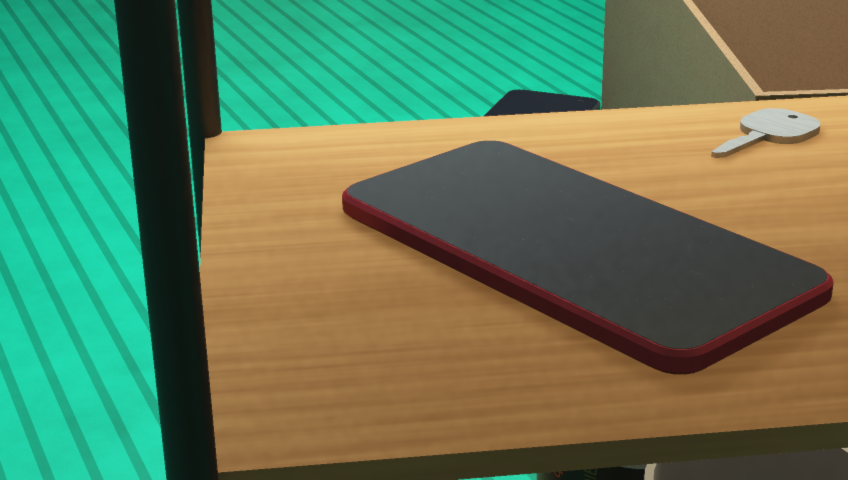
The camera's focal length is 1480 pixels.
Not the pixel distance, the real one: how far is the spot at (803, 350) from the phone located at (592, 254) (mm)?

approx 75 mm

Not the pixel distance, the real one: how far is the key located at (770, 130) from the spot at (262, 13) (mm)?

approx 891 mm

Not the pixel distance, the real one: how far is the spot at (385, 113) from the spot at (544, 183) (mm)?

approx 642 mm

Not the pixel distance, the real one: how far is the spot at (81, 165) from the spot at (586, 72) (mm)?

approx 427 mm

From where the camera sits, does the phone located at (592, 254) lie nearer than the key located at (770, 130)? True or false?

True

Find the depth of the spot at (586, 72). I need it in mm.

Around 1234 mm.

Depth reading at the spot at (139, 373) (mm)?

It's 800 mm away.

